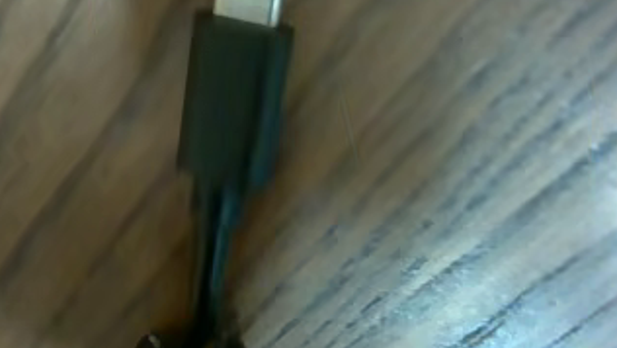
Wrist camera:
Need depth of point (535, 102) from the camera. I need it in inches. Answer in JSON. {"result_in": 3.4}
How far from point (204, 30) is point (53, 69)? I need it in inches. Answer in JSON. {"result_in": 0.9}
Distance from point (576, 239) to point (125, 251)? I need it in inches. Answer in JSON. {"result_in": 2.5}
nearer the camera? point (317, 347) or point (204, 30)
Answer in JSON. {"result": "point (204, 30)"}
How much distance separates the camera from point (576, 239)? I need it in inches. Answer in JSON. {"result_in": 3.7}
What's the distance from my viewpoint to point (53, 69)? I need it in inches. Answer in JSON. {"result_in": 3.2}
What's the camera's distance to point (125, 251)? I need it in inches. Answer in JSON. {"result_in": 3.6}
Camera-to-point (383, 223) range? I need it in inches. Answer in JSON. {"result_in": 3.6}
